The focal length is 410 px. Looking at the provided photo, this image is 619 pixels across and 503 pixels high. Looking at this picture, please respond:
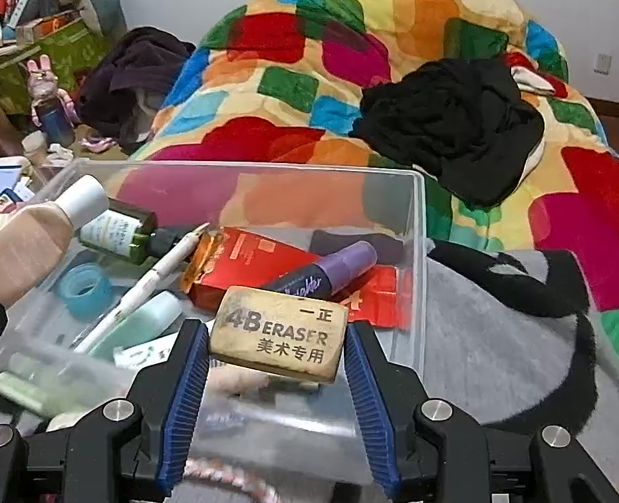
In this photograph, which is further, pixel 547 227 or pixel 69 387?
pixel 547 227

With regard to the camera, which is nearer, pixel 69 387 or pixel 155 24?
pixel 69 387

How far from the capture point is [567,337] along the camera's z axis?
210 millimetres

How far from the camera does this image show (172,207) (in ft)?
0.934

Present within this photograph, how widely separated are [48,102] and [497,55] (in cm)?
113.5

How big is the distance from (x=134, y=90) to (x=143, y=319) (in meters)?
0.821

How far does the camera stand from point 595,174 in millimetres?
483

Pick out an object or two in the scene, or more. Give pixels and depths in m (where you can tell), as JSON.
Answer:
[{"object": "clear plastic bin", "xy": [413, 255]}, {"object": "grey cloth", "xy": [512, 342], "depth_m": 0.214}, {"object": "purple tube", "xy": [334, 271], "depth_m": 0.239}, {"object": "white cap", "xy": [84, 201], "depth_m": 0.172}]

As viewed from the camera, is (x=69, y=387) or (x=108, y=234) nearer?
(x=69, y=387)

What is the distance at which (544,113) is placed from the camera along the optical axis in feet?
1.922

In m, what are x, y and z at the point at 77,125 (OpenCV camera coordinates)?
(-0.722, -0.392, 1.096)

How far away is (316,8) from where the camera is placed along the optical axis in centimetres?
73.2

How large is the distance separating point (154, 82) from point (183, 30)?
97.3 centimetres

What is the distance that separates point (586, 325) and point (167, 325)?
10.20 inches

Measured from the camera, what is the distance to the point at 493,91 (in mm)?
612

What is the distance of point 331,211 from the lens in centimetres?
26.2

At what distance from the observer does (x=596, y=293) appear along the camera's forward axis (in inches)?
14.71

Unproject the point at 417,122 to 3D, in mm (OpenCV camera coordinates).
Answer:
(165, -192, 583)
